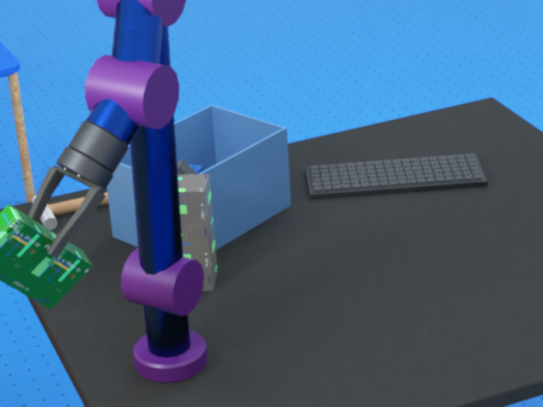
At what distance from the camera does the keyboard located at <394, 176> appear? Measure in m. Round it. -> 3.0 m.
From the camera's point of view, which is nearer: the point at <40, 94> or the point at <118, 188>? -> The point at <118, 188>.
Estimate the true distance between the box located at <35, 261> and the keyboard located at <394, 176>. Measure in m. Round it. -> 1.1 m.
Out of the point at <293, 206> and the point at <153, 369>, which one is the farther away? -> The point at <293, 206>.
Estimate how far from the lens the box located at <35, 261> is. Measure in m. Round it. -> 2.0 m.
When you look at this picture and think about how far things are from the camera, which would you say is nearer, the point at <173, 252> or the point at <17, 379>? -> The point at <173, 252>.
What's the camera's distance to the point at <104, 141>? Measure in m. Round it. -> 2.0 m.
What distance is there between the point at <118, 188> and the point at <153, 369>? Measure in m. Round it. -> 0.5 m.
